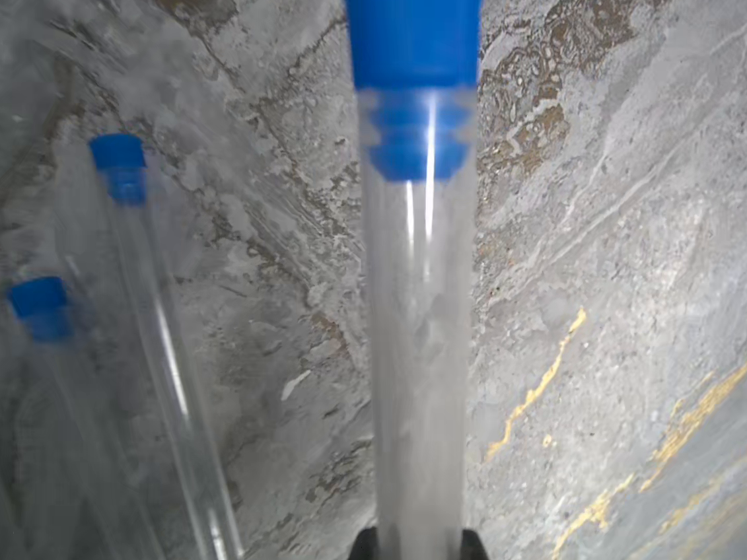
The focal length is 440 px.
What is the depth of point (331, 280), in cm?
16.8
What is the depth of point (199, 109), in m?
0.166
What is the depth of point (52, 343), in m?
0.171
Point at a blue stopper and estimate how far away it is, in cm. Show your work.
Position in the image: (40, 301)
Edges: (33, 280), (49, 342)
Size in pixels = sqrt((49 - 33)^2 + (342 - 280)^2) = 64 px
Physical size: about 2.2 cm
Distance = focal length * physical size / size in pixels = 440 * 2.2 / 64 = 15.1 cm
